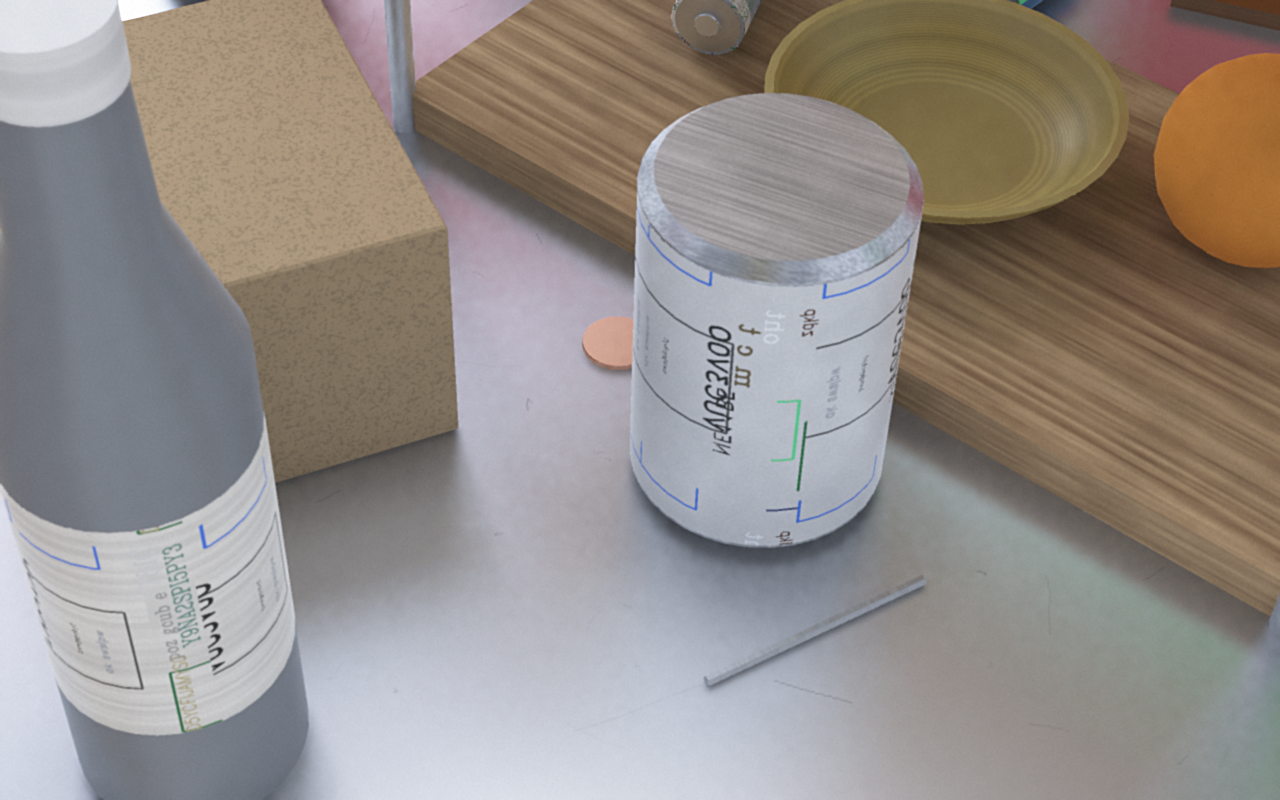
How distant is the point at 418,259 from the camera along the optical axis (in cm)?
58.6

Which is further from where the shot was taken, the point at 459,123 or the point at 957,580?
the point at 459,123

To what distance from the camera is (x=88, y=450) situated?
17.48 inches

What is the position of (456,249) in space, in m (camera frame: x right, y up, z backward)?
(-0.059, 0.048, -0.695)

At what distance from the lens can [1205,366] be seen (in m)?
0.645

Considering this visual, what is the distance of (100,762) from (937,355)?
269 mm

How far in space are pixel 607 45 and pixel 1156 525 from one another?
0.856 feet

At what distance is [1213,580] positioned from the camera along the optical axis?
606 mm

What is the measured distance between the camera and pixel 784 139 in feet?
1.854

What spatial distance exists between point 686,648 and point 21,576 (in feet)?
0.608

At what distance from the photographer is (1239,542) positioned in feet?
1.961

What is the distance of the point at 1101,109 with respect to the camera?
700 millimetres

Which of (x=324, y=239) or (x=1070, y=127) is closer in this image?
(x=324, y=239)

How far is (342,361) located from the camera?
60.1 centimetres

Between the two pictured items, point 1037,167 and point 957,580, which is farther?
point 1037,167

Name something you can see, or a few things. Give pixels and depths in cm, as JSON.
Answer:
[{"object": "bowl", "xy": [966, 97], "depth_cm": 72.4}, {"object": "can", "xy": [769, 315], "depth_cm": 54.1}]

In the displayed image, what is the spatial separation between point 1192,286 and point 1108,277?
0.026 m

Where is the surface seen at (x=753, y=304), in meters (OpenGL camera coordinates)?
(0.028, 0.024, -0.539)
